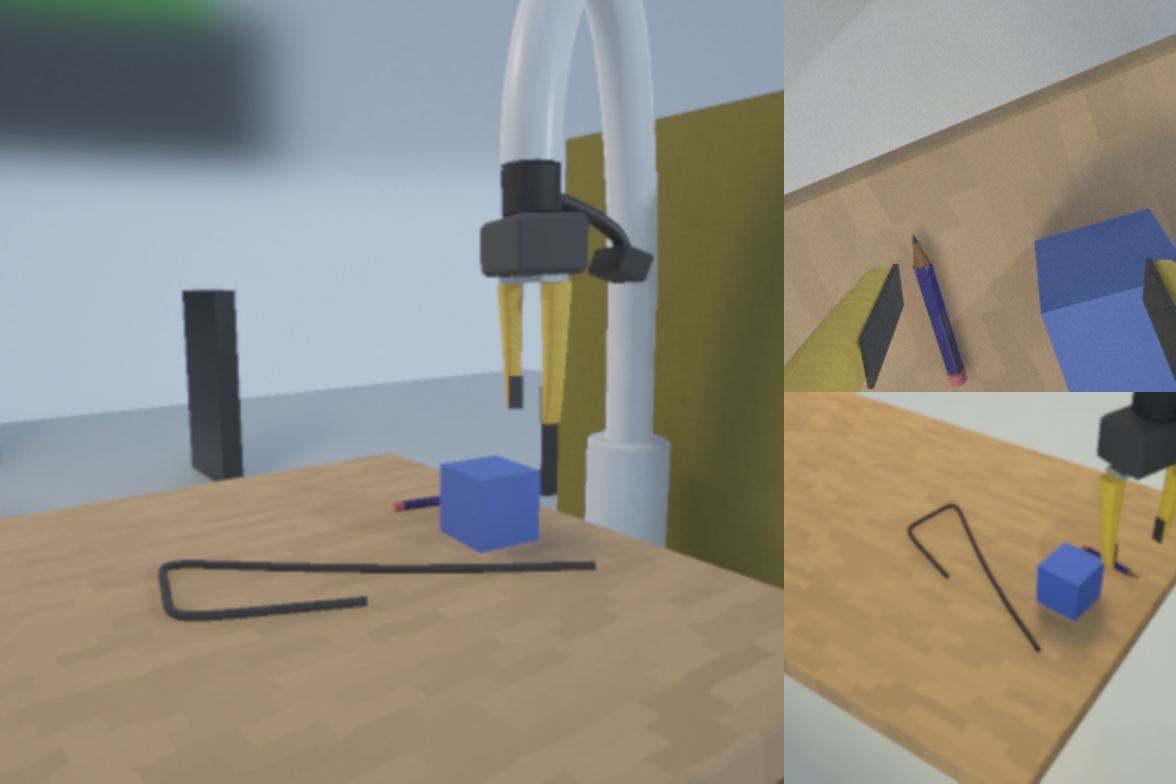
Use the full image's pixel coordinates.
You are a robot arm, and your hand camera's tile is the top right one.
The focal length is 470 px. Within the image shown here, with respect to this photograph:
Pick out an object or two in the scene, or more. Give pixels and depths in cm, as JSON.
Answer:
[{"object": "pencil", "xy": [937, 316], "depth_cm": 23.2}, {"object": "block", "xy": [1107, 314], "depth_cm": 17.0}]

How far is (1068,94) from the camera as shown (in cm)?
19.6

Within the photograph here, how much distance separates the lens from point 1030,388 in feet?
0.845

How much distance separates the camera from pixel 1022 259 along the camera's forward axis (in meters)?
0.227

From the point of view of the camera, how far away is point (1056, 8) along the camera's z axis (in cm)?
75.9

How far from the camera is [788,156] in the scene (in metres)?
0.894

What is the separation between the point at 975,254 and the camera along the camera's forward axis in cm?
22.8
